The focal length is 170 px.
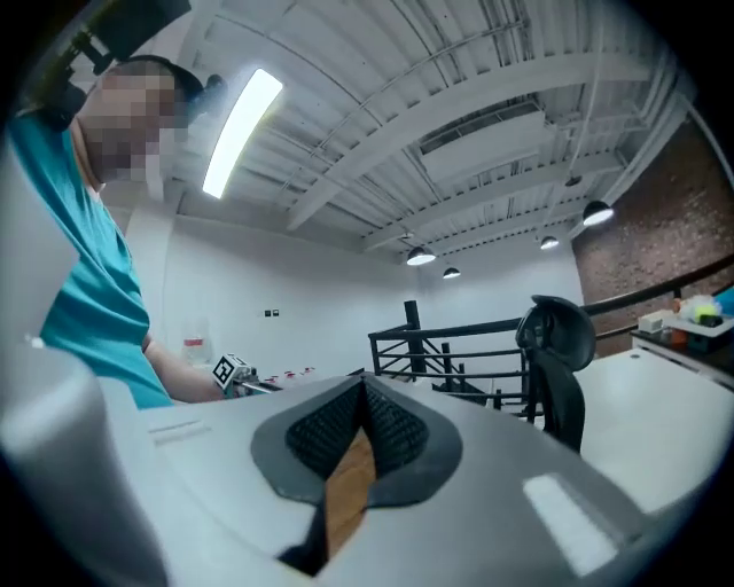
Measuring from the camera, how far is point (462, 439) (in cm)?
4.6

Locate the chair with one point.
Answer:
(555, 344)

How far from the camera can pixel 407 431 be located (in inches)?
2.45
